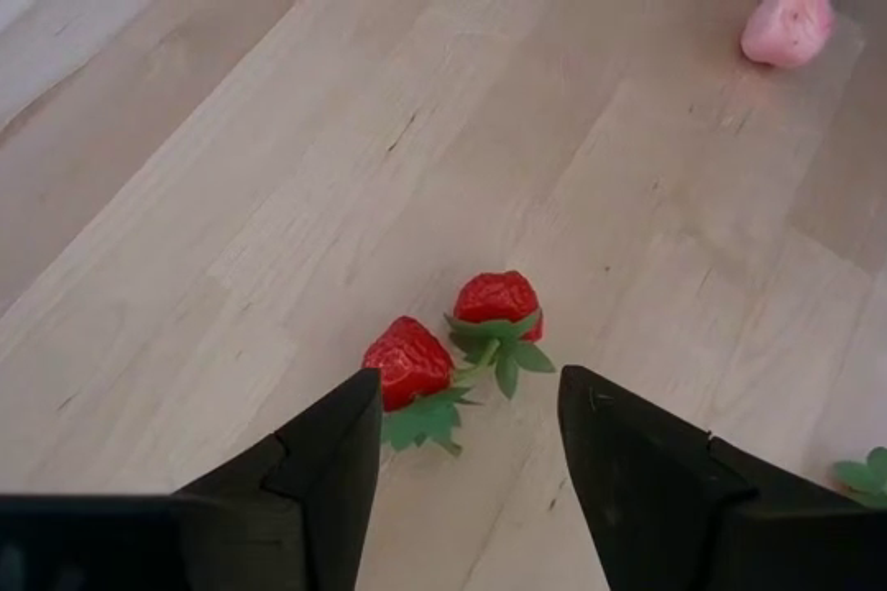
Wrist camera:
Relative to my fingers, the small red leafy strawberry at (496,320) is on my right.
